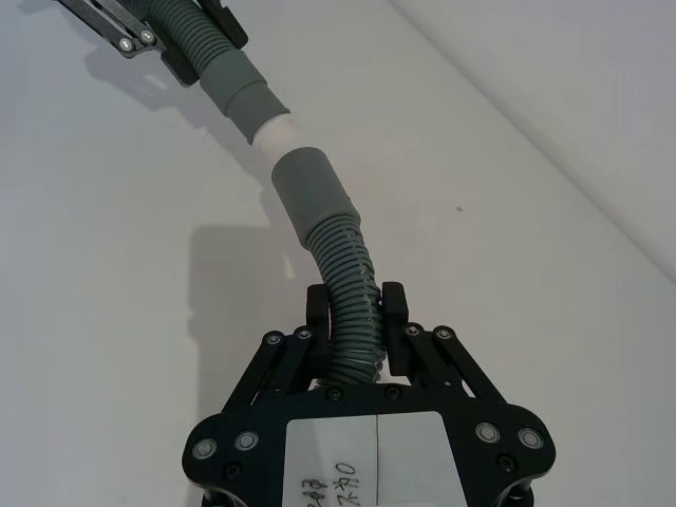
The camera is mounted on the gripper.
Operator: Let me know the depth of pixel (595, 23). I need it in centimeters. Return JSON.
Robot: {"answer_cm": 32.7}
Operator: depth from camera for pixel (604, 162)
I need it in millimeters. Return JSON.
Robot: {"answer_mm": 368}
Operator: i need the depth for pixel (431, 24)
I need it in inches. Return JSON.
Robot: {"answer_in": 17.0}
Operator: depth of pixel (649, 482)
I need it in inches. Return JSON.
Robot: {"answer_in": 9.1}
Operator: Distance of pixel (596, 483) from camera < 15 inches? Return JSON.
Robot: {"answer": true}
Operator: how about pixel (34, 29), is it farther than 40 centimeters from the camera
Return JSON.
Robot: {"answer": false}
